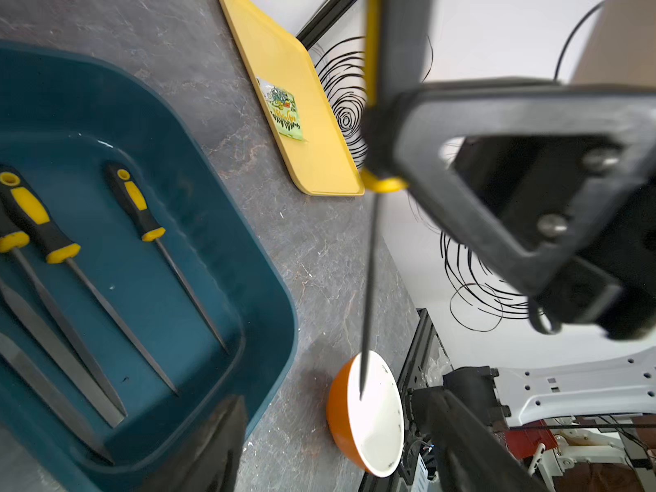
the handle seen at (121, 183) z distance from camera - 214 millimeters.
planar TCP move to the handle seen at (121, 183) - 167 millimeters to the left and 34 millimeters up.
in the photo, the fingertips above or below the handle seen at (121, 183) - Below.
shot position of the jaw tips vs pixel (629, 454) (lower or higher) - Higher.
